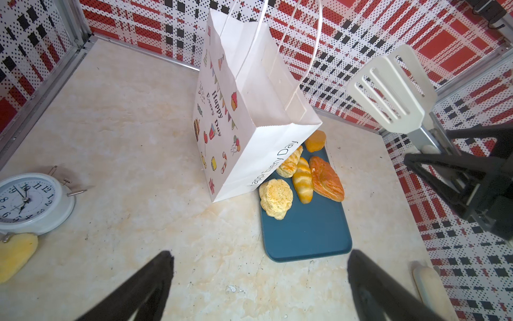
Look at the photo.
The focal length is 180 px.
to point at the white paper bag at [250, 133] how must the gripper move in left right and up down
0.4 inches left, then 0.6 inches up

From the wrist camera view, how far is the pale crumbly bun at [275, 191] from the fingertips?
13.4 inches

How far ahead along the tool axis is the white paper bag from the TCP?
5.8 inches

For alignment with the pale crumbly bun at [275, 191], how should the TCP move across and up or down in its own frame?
1.6 inches right, then 6.7 inches down

